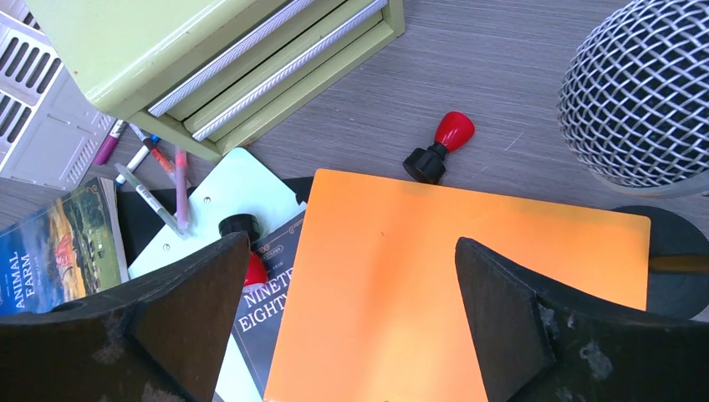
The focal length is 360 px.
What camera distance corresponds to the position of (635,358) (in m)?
0.055

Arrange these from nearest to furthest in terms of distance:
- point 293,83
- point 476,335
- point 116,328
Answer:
point 116,328 < point 476,335 < point 293,83

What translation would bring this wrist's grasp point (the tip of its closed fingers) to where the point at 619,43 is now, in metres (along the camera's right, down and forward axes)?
(0.129, -0.093, 0.023)

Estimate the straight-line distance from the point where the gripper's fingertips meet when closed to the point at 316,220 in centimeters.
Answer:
22.4

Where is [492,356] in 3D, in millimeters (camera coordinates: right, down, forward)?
(42, 47, 111)

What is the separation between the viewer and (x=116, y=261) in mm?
413

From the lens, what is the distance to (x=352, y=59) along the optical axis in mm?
414

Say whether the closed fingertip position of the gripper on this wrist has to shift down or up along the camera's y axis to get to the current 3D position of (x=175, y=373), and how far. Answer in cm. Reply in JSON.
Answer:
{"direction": "down", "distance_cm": 2.7}

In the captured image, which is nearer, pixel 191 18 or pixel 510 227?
pixel 191 18

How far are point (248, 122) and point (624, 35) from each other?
0.358 m

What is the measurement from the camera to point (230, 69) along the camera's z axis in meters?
0.337

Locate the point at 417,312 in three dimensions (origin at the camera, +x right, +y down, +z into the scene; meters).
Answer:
(0.057, 0.103, 0.338)

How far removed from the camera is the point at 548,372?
0.079 m

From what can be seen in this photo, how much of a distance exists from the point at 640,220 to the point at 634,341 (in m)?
0.340

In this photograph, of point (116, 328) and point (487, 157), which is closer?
point (116, 328)

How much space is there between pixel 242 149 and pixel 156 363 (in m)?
0.367

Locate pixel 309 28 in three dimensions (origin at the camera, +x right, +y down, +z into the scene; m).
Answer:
(-0.046, -0.170, 0.354)

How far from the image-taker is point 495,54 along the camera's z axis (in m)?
0.403

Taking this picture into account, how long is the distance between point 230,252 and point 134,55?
222 millimetres

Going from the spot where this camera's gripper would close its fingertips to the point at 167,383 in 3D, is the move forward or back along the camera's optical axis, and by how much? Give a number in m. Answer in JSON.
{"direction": "back", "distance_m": 0.061}

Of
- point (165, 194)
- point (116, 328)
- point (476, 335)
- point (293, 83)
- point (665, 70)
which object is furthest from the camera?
point (165, 194)

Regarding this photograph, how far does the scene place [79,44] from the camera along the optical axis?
0.887 ft

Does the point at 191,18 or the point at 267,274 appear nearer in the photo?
the point at 191,18

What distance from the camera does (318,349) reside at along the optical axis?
34.5 centimetres

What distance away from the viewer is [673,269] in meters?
0.286

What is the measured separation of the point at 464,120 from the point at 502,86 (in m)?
0.074

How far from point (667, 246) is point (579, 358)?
35.4cm
